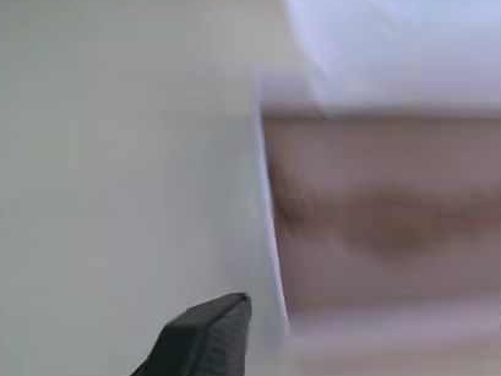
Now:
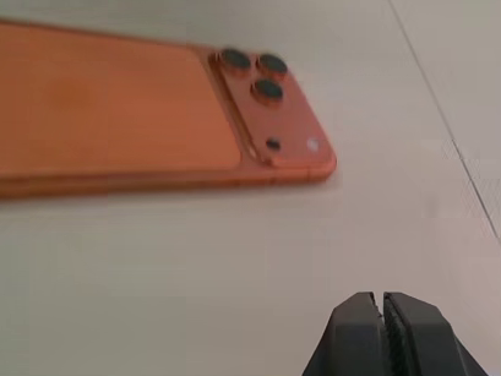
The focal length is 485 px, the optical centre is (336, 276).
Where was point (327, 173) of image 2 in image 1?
out of view
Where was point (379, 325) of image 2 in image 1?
on the gripper
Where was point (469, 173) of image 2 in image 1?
out of view
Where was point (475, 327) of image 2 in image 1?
out of view
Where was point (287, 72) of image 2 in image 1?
out of view
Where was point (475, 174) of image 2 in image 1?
out of view
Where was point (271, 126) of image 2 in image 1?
out of view
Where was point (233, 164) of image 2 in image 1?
out of view
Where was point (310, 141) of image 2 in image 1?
out of view
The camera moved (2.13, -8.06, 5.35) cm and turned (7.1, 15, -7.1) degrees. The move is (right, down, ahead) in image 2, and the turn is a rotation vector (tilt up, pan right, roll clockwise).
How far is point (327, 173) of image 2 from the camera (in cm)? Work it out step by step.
In image 1: out of view, so can't triangulate
Estimated depth ≈ 21.8 cm
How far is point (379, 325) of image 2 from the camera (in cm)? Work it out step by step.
In image 1: it moves with the camera, so can't triangulate
Estimated depth ≈ 8.1 cm
